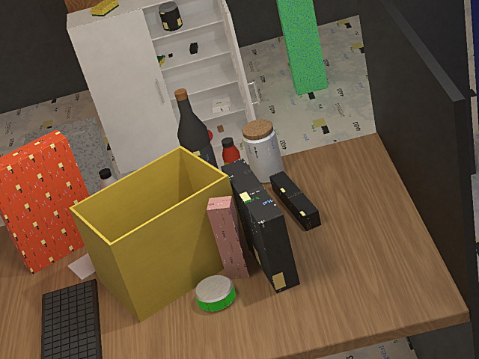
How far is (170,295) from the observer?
1787 mm

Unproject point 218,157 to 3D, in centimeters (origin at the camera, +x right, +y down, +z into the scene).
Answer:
(-9.7, -10.0, 369.6)

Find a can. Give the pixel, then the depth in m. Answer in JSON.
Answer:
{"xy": [215, 293], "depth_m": 1.736}

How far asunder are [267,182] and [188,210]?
40.8 centimetres

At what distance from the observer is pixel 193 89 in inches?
143.25

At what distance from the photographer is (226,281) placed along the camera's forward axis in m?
1.760

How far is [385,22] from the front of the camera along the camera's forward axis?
5.559 feet

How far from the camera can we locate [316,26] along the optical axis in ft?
12.511

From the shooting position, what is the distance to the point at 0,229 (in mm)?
2190

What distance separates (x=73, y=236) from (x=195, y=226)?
41.2cm

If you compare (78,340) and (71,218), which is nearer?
(78,340)

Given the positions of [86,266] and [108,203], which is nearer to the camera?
[108,203]

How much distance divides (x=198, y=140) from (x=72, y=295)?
0.477 meters

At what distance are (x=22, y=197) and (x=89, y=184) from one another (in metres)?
1.562

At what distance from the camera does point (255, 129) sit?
2.033m

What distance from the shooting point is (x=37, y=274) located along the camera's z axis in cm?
199.2

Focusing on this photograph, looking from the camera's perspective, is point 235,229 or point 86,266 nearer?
point 235,229

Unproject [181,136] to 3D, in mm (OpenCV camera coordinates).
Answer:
(-142, -106, 1997)
